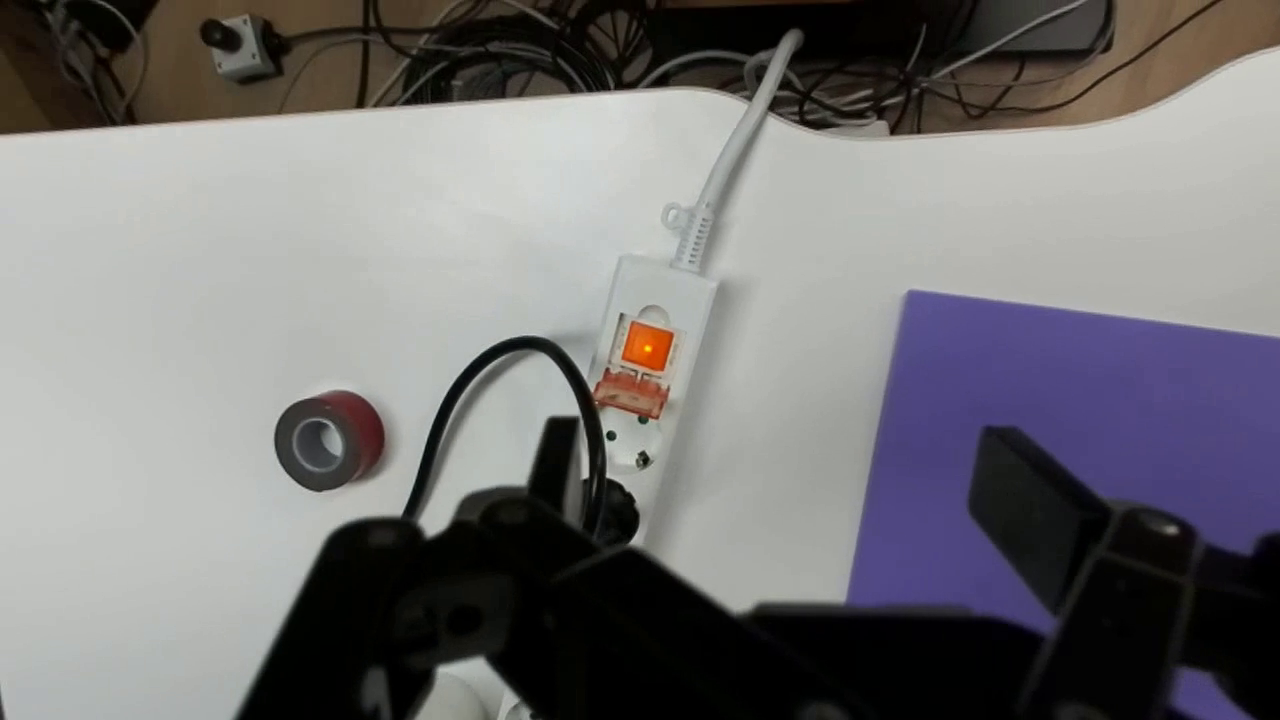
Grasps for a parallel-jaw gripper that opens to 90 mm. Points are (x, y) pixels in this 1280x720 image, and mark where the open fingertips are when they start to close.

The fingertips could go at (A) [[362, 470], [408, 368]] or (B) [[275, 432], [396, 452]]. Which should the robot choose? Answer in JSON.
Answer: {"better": "B", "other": "finger_hits_object"}

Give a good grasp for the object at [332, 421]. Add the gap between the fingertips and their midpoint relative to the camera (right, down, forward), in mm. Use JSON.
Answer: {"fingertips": [[305, 378], [364, 494]], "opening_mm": 72, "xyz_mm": [-172, 41, 409]}

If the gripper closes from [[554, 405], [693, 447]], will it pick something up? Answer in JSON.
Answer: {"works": true}

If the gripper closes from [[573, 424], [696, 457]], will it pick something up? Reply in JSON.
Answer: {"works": true}

